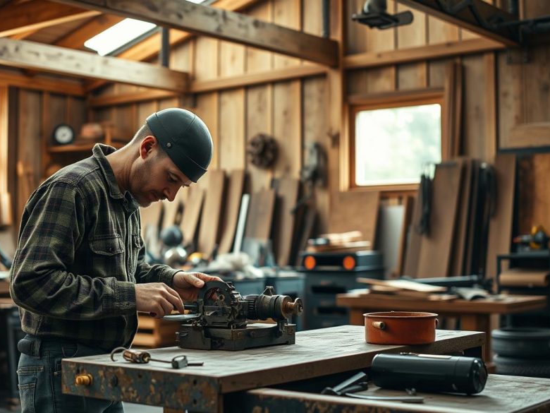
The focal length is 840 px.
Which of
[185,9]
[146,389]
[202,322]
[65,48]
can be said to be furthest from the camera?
[65,48]

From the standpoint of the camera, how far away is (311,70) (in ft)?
26.6

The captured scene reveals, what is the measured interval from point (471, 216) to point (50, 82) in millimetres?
4974

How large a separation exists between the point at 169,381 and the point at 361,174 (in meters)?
6.27

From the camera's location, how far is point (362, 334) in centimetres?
264

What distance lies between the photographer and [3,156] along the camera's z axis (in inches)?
355

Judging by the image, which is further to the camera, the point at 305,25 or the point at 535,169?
the point at 305,25

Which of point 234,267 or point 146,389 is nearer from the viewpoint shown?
point 146,389

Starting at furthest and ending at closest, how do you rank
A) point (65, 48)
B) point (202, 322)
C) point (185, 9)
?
1. point (65, 48)
2. point (185, 9)
3. point (202, 322)

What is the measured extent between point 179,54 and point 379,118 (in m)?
2.59

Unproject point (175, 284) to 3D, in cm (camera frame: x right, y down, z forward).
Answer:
(-30, 24, 253)

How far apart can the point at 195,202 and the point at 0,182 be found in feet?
7.29

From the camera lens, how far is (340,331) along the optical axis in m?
2.77

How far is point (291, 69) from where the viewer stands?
8.22m

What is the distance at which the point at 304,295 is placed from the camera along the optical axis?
290 inches

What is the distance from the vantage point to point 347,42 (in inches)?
315

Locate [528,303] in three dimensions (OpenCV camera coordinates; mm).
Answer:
(1572, 600, 5250)

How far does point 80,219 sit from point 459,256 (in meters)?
5.27

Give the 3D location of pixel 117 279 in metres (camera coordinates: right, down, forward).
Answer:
(-0.43, 0.20, 2.28)

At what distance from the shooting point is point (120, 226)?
7.81 feet

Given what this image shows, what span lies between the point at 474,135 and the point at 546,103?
65 centimetres

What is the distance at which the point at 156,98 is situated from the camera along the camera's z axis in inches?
366
